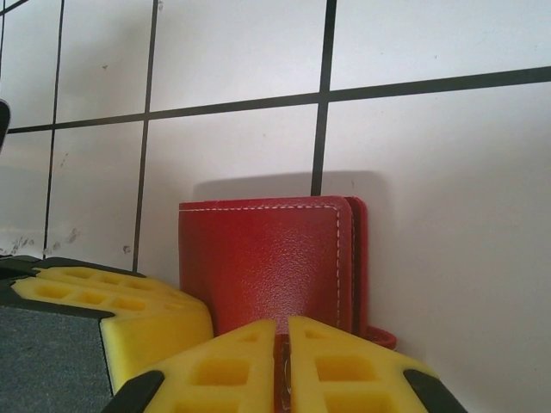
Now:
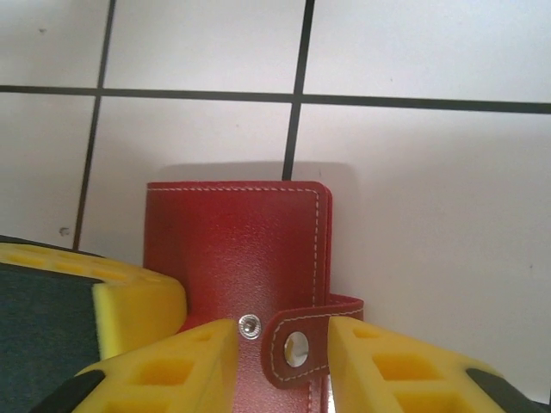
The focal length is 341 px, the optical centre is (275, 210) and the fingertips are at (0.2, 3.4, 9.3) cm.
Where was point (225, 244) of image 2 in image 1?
[248, 266]
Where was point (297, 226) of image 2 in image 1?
[318, 246]
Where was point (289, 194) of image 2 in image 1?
[308, 211]
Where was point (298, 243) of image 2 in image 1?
[320, 264]
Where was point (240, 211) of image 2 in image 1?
[260, 231]
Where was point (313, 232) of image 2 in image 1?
[336, 254]
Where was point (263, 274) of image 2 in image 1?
[286, 295]
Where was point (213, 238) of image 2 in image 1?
[237, 260]
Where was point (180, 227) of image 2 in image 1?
[207, 248]
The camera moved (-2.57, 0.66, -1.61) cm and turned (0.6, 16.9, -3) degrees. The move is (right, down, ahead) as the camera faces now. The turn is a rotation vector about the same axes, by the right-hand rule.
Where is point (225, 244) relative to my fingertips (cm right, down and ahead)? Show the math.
Match in image 1: (248, 266)
Lens distortion: small
Without the rotation = (248, 266) rotated by (-0.6, -16.9, 3) degrees = (138, 270)
Parallax in x = 138 - 225 = -87 px
Pixels from centre = 138 - 275 = -137 px
Depth = (focal length · move right - pixels from centre · move ahead) / parallax = (341 · (-2.57) - (-137) · (-1.61)) / (-87) = (-876.37 - 220.57) / (-87) = -1096.94 / (-87) = 12.6 cm
Right of the camera = (x - centre x) · depth / focal length = (225 - 275) · 12.6 / 341 = -1.8 cm
Down from the camera = (y - centre y) · depth / focal length = (244 - 210) · 12.6 / 341 = 1.3 cm
From the fingertips = (right, down, depth) - fingertips = (-1.8, 1.3, 12.6) - (0.2, 3.4, 9.3) = (-2.0, -2.1, 3.3) cm
Would closing now pinch that exact spot? no
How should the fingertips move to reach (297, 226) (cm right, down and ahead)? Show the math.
Match in image 1: (318, 246)
Lens distortion: small
Without the rotation = (318, 246) rotated by (-0.6, -16.9, 3) degrees = (215, 249)
Parallax in x = 215 - 297 = -82 px
Pixels from centre = 215 - 275 = -60 px
Depth = (focal length · move right - pixels from centre · move ahead) / parallax = (341 · (-2.57) - (-60) · (-1.61)) / (-82) = (-876.37 - 96.6) / (-82) = -972.97 / (-82) = 11.9 cm
Right of the camera = (x - centre x) · depth / focal length = (297 - 275) · 11.9 / 341 = 0.8 cm
Down from the camera = (y - centre y) · depth / focal length = (226 - 210) · 11.9 / 341 = 0.6 cm
From the fingertips = (right, down, depth) - fingertips = (0.8, 0.6, 11.9) - (0.2, 3.4, 9.3) = (0.6, -2.8, 2.6) cm
Would closing now pinch that exact spot? no
